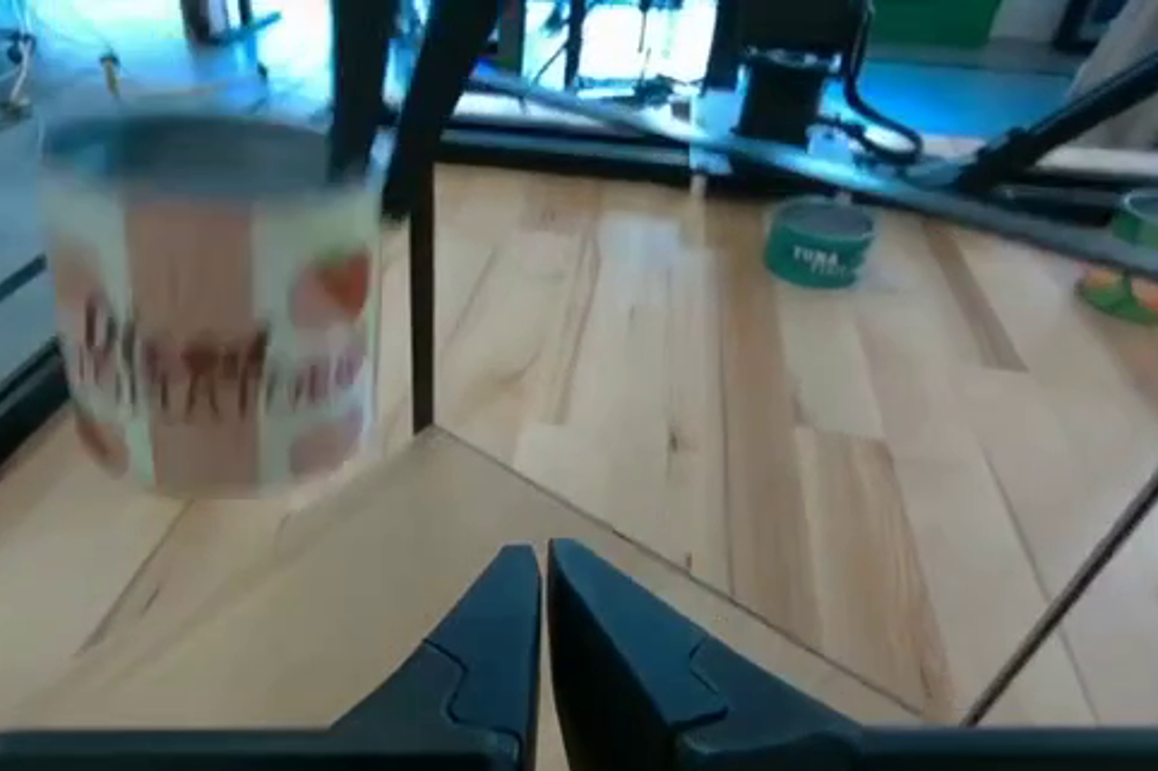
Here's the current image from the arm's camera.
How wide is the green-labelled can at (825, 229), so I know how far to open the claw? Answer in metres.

0.060 metres

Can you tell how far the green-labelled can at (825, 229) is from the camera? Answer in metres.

It's 0.492 metres away.

